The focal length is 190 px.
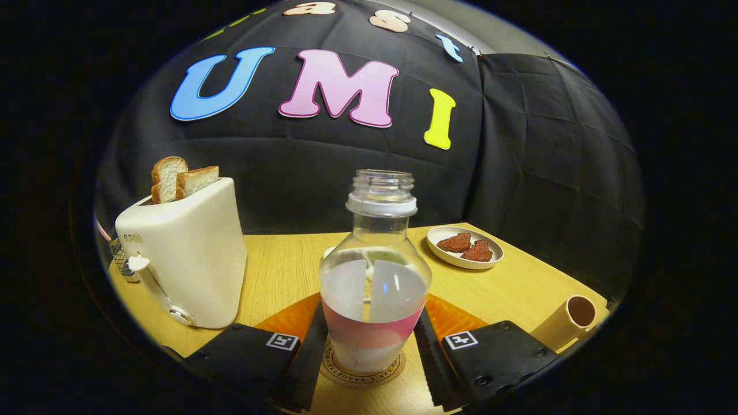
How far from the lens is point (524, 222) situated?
0.72 meters

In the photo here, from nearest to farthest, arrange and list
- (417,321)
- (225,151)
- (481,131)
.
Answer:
(417,321)
(225,151)
(481,131)

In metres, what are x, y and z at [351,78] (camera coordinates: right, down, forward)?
(-0.068, -0.468, 0.418)

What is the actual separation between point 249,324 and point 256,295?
0.06 m

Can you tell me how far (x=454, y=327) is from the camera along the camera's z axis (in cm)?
8.0

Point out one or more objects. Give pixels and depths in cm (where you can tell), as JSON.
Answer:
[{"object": "wooden table", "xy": [507, 287], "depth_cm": 27.2}, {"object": "round printed coaster", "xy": [364, 380]}]

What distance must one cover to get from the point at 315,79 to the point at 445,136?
56.9cm

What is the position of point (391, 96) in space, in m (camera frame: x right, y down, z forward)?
(0.057, -0.449, 0.506)

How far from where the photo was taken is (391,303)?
8.0 cm

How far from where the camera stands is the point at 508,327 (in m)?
0.06

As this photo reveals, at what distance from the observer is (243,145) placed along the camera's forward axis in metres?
0.35

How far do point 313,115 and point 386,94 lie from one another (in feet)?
0.85

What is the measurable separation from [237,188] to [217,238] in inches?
12.03

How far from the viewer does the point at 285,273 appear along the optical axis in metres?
0.26

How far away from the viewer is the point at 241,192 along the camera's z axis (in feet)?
1.28

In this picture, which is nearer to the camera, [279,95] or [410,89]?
[279,95]

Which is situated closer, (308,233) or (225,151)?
(225,151)

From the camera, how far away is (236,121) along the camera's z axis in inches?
12.40
